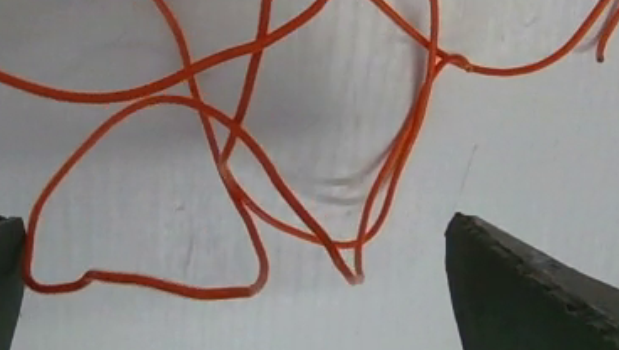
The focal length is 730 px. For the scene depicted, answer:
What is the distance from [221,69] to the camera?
0.179m

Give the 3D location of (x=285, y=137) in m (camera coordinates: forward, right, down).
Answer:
(0.189, -0.007, -0.010)

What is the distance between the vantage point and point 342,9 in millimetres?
180

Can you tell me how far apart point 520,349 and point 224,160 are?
0.313 ft

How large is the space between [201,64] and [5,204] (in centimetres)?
6.2

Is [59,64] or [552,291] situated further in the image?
[59,64]

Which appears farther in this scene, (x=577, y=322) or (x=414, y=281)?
(x=414, y=281)

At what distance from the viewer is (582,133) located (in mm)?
205

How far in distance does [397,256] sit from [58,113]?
0.099 metres

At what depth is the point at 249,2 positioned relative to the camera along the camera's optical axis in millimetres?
175

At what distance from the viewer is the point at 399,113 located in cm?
19.2

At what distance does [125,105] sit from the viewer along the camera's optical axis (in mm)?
178

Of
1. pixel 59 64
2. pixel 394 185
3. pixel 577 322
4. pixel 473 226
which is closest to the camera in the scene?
pixel 577 322

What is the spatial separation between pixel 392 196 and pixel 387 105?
1.00 inches

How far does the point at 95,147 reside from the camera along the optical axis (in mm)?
180

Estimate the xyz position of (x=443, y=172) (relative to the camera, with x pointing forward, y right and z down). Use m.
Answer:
(0.201, 0.035, -0.001)

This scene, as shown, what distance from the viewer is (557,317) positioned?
0.333 feet

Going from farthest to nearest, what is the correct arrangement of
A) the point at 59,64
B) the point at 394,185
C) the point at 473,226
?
the point at 394,185, the point at 59,64, the point at 473,226

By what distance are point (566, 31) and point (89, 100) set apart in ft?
0.403

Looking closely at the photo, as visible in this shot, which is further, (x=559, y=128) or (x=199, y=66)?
(x=559, y=128)

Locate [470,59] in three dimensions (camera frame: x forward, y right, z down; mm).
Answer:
(191, 41, -30)

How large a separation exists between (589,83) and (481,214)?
0.045 m

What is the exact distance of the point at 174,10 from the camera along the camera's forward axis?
0.172 m
